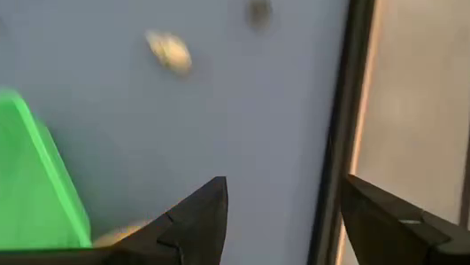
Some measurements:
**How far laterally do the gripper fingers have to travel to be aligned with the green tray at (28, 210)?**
left by 17.8 centimetres

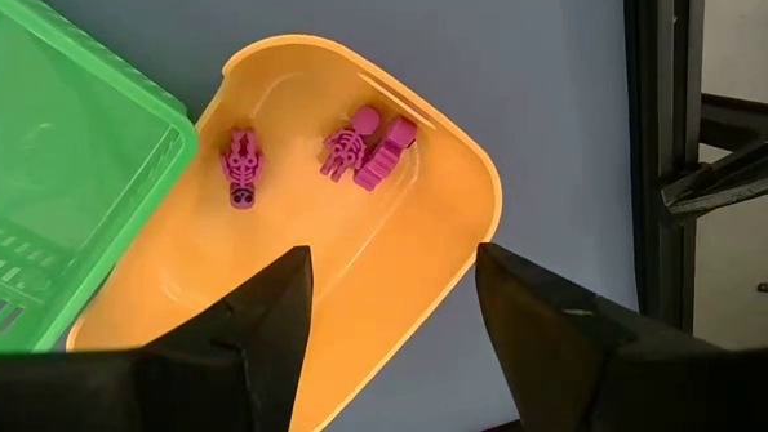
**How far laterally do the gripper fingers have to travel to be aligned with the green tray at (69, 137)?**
left by 12.7 centimetres

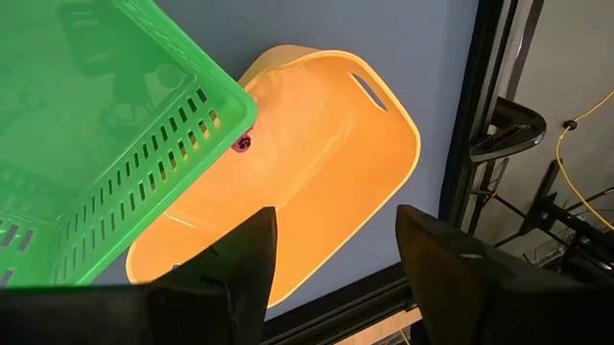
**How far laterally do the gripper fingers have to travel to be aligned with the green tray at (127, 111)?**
left by 10.3 centimetres

